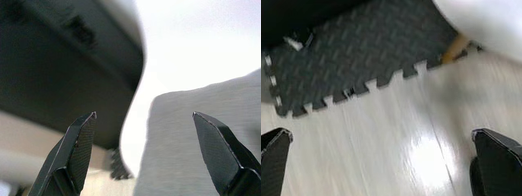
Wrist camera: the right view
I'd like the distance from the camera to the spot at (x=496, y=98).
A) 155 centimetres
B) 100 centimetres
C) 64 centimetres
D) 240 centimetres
C
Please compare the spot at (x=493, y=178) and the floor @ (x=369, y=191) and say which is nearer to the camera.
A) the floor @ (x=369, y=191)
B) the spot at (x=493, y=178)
B
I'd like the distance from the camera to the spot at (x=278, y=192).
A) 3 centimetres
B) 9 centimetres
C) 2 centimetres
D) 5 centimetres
B
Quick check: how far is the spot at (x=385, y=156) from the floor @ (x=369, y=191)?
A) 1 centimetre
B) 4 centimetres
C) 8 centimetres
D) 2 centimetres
C
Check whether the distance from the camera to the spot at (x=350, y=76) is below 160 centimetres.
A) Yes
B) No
A
